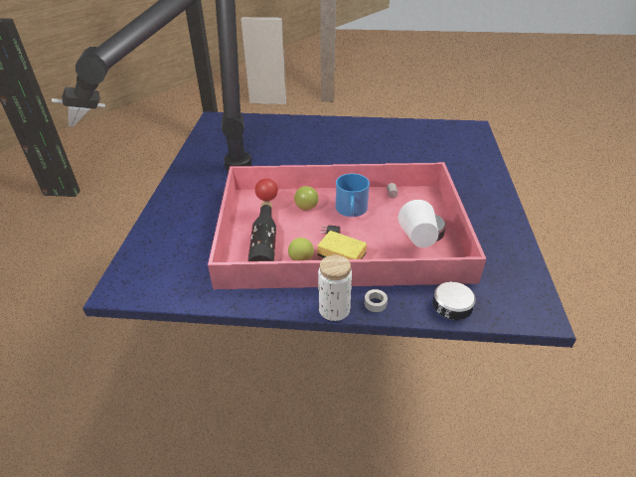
Along the camera's viewing axis, the jar @ (335, 287) is 3.1ft out.
Seen from the camera, the bottle @ (263, 236) lies at a depth of 3.7ft.
The depth of the spot at (378, 423) is 5.5ft.
The estimated depth of the sponge @ (341, 246) from the camera is 3.7ft.
The estimated depth of the spot at (389, 187) from the camera is 4.4ft.
